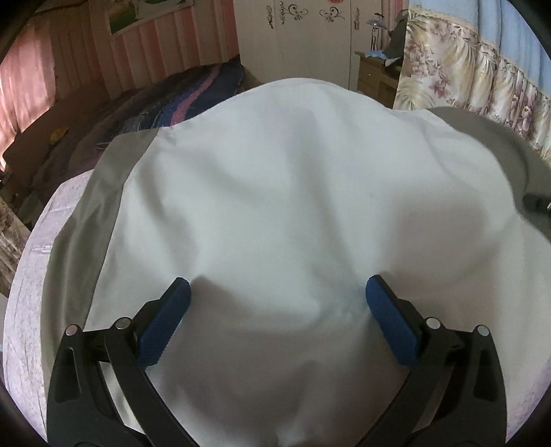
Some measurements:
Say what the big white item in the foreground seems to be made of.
It seems to be made of soft, smooth fabric.
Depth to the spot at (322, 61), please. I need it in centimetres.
185.5 centimeters
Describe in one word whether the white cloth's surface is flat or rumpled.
Rumpled
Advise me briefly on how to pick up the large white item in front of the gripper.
Pinch a fold or edge gently
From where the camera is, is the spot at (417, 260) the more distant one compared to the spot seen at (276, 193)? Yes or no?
no
